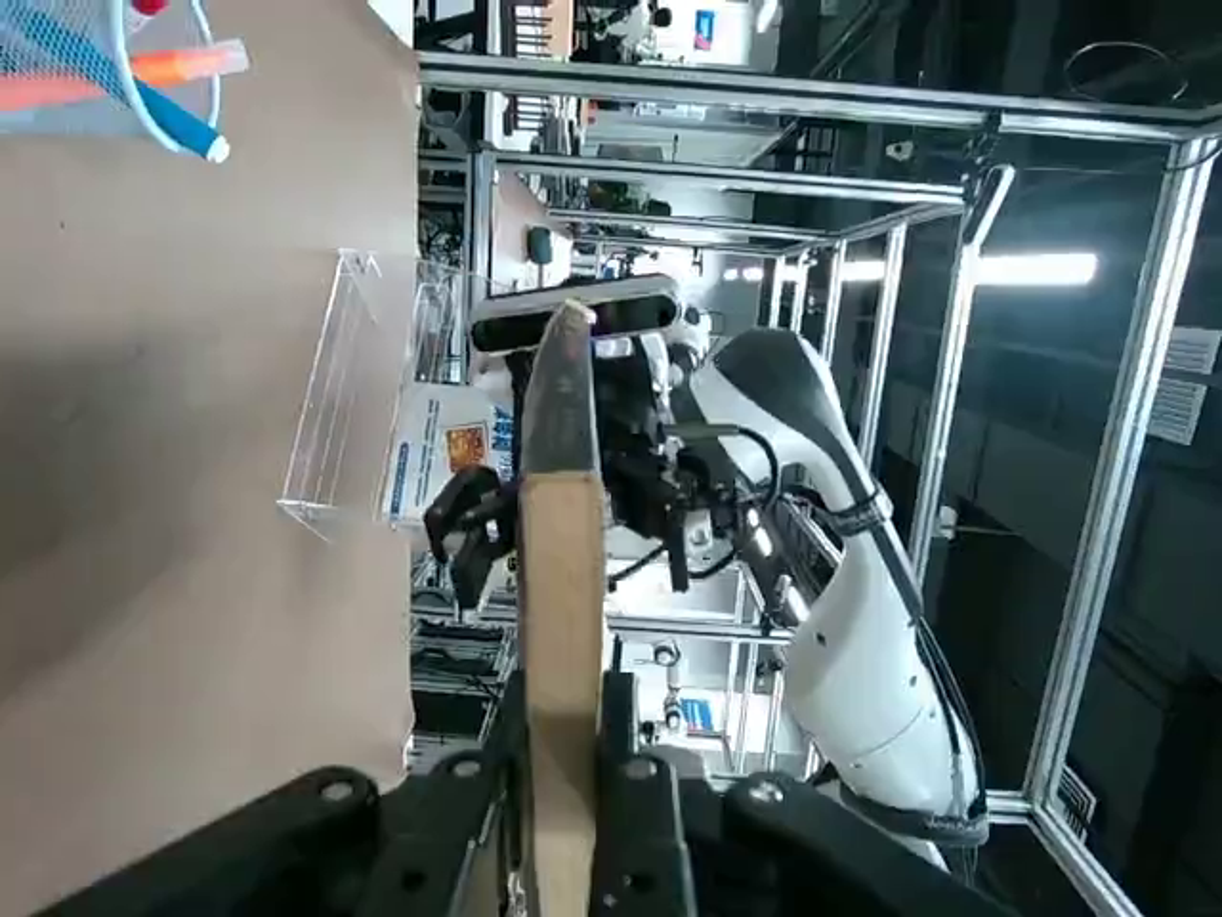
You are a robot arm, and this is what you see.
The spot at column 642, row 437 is 13.9 inches above the tabletop.
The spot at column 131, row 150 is 0.0 inches above the tabletop.
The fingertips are 13.2 inches off the tabletop.
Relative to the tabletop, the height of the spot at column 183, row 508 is 0.0 inches.
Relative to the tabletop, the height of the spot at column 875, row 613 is 21.1 inches.
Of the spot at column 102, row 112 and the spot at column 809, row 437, the spot at column 809, row 437 is higher.
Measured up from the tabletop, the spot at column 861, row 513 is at 20.5 inches.
